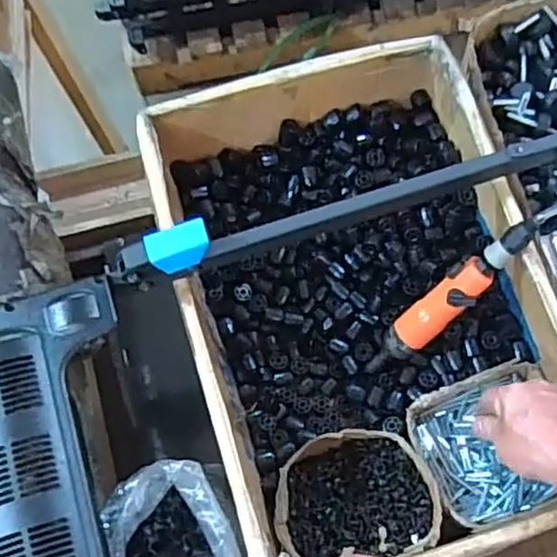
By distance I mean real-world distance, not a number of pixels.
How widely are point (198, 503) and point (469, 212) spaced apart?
43.3 cm

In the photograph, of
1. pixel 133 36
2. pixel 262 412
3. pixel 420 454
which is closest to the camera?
pixel 420 454

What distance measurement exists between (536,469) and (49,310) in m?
0.444

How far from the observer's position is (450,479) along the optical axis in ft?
2.282

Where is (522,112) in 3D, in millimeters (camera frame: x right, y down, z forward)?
(294, -199, 811)

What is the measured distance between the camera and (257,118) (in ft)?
2.628

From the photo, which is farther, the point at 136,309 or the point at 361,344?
the point at 136,309

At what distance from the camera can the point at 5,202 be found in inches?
28.31

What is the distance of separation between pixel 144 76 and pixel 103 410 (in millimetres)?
1072

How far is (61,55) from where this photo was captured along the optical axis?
1312 millimetres

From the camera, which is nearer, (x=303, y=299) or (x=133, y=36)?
(x=303, y=299)

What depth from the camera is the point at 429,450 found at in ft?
2.316

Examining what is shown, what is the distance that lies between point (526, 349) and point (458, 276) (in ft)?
0.408

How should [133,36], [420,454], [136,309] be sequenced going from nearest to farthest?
[420,454] → [136,309] → [133,36]

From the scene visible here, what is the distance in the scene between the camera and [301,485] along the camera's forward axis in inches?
28.33

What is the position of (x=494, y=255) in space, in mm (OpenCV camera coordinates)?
(215, -23, 658)

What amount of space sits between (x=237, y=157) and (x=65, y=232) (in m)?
0.259

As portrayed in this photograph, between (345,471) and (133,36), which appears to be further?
(133,36)

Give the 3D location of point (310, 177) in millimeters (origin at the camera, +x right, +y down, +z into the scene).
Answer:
(40, -117, 812)

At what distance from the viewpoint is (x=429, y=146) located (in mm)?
797

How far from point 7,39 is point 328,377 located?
0.680 m

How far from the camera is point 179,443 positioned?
948mm

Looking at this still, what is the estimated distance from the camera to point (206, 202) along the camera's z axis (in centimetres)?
80.8
